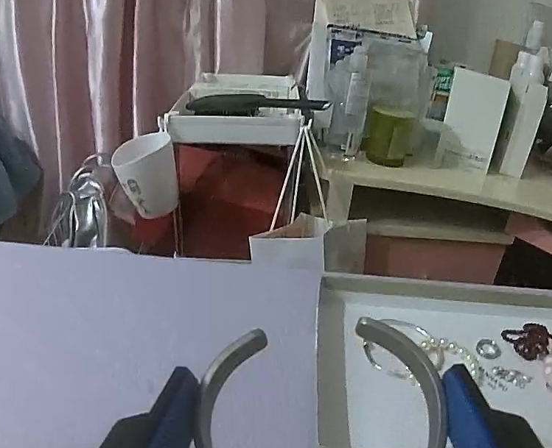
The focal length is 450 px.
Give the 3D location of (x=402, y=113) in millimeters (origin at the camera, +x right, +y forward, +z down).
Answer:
(215, 748, -194)

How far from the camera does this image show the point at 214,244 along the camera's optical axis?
2.537ft

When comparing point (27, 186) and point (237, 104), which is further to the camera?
point (27, 186)

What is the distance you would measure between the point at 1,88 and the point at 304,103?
821 millimetres

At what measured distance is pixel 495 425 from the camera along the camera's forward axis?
0.078 meters

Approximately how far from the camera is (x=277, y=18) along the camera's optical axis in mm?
961

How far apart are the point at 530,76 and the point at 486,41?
17.3 centimetres

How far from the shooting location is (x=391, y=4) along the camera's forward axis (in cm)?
81.2

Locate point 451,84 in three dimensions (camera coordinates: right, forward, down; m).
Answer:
(0.314, 0.762, -0.262)

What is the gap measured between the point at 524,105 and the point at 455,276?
1.210ft

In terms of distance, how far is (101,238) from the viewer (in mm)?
820

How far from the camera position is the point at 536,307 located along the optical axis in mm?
412

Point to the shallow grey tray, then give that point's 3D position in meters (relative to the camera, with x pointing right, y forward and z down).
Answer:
[333,372], at (0.045, 0.346, 0.118)

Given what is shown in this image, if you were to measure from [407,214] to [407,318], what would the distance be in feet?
1.438

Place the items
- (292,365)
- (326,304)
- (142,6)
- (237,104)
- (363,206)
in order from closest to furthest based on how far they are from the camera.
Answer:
(292,365)
(326,304)
(237,104)
(363,206)
(142,6)

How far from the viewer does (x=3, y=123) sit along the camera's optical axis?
98.1 cm

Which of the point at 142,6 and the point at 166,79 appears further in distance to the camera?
the point at 166,79

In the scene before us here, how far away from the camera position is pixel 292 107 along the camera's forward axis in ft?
2.354
